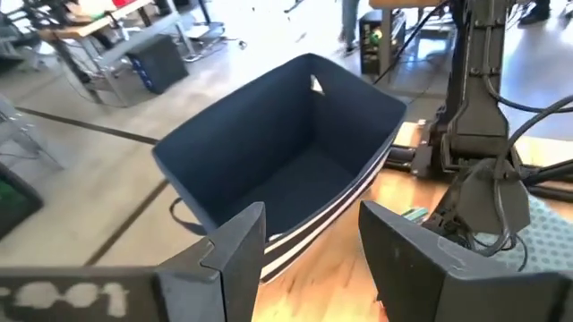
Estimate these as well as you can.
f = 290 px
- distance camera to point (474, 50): 0.37 m
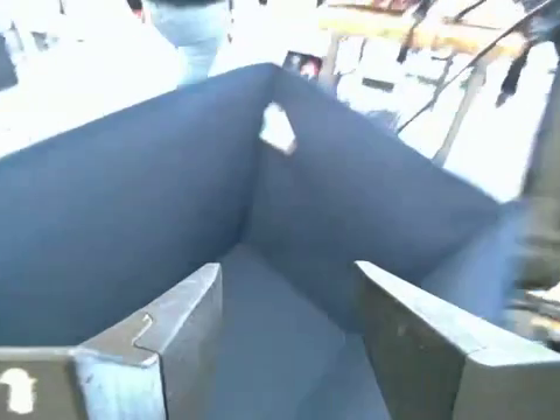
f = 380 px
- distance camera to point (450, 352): 0.06 m
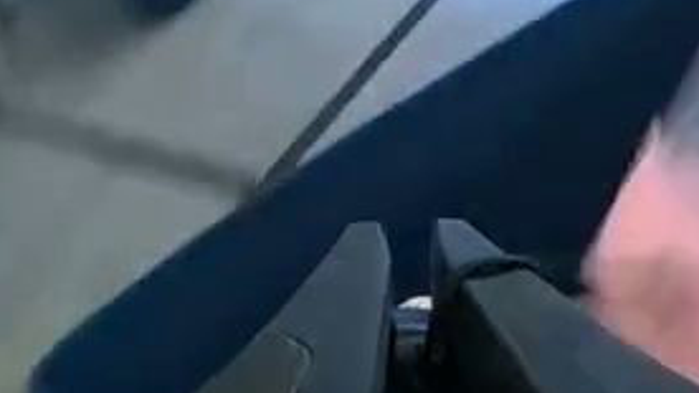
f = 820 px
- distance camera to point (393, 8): 2.83 m
